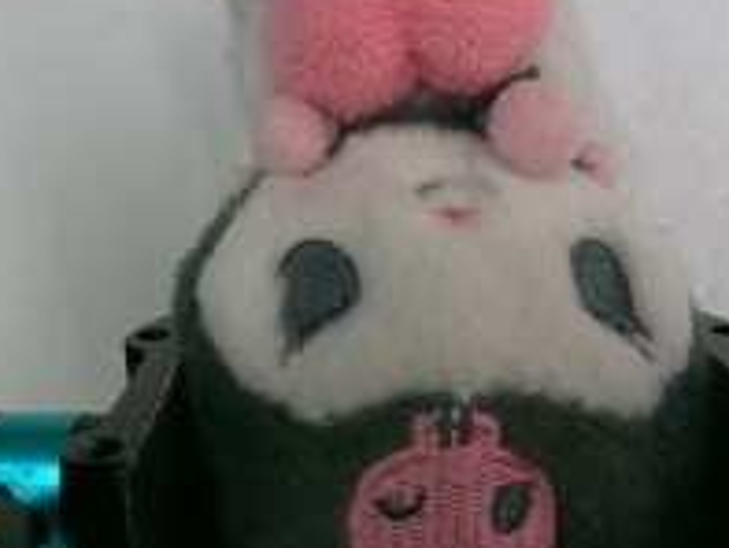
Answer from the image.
Judging by eye, the plush toy located at 434,375 is 6.1 centimeters from the camera.
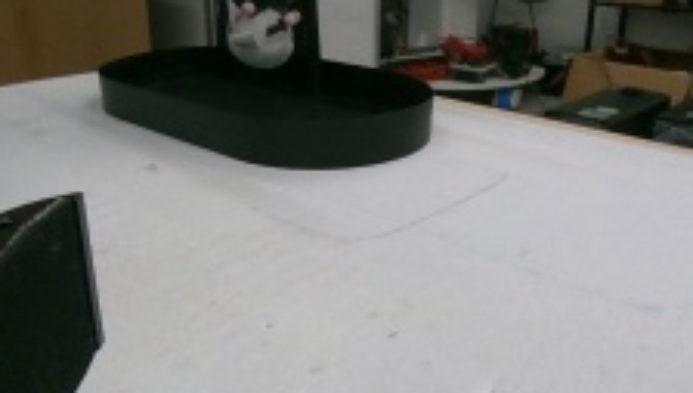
Judging by eye, pixel 298,270 is 28.5 centimeters from the camera.
